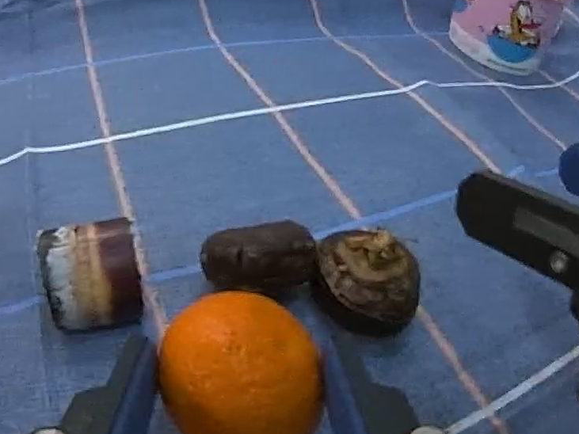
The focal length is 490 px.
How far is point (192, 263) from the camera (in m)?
0.178
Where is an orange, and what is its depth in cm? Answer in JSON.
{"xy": [240, 378], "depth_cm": 10.4}
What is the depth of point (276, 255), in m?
0.149
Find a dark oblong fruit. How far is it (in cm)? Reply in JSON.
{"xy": [257, 256], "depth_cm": 14.6}
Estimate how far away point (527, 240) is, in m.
0.097
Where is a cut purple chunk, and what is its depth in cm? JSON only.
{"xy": [93, 273], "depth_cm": 13.6}
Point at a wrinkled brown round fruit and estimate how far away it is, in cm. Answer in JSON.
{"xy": [367, 279], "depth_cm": 15.1}
